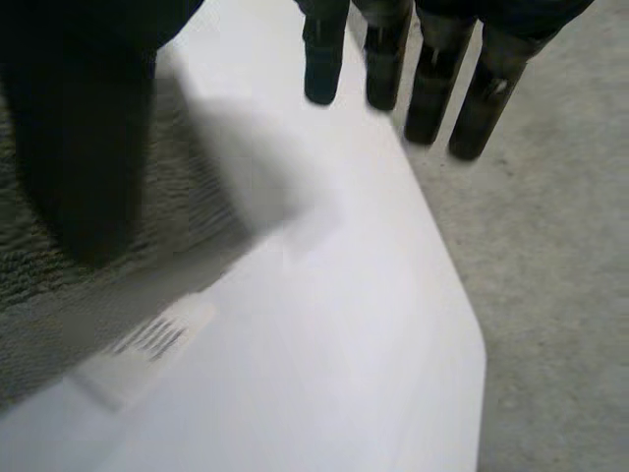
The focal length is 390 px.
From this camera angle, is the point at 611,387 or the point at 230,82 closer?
the point at 230,82

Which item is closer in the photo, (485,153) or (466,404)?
(466,404)

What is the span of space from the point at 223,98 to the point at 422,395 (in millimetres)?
265

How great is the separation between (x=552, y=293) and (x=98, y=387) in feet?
1.774

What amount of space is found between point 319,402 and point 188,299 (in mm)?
92

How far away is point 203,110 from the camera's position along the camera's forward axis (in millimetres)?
205

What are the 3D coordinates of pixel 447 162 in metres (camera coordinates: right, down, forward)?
(0.181, -0.093, 0.512)

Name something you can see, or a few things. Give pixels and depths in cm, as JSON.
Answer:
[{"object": "white tag", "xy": [148, 344], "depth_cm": 13.5}]

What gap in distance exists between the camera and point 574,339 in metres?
0.506

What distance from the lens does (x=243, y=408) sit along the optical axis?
0.159m

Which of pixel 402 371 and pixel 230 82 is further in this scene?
pixel 402 371

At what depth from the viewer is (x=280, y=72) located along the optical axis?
0.296 meters

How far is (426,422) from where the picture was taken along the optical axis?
0.302 m

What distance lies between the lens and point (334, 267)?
25.5 cm

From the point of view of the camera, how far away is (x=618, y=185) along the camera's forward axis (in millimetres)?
436

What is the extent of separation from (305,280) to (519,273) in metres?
0.404

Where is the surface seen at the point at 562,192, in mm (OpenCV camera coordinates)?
(303, -49, 463)

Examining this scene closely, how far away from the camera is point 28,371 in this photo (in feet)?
0.349
